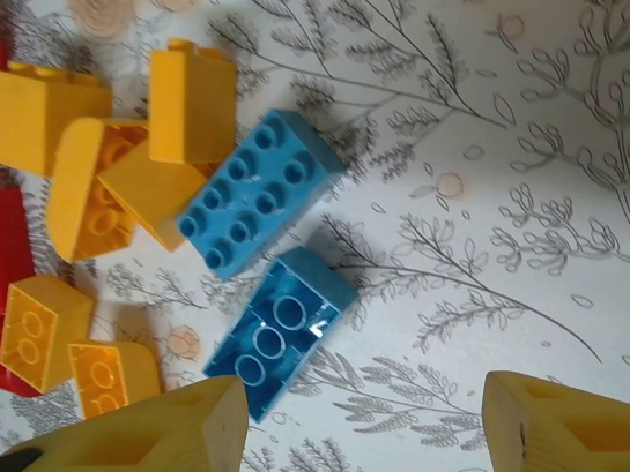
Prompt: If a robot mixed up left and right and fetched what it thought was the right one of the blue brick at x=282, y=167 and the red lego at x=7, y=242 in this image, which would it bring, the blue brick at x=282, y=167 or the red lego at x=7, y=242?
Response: The red lego.

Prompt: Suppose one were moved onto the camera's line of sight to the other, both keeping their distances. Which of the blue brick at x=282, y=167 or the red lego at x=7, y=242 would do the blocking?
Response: The blue brick.

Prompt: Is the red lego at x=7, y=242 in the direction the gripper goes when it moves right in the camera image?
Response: No.

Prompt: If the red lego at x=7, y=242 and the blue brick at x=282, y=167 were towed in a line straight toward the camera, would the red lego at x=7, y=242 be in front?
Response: No.

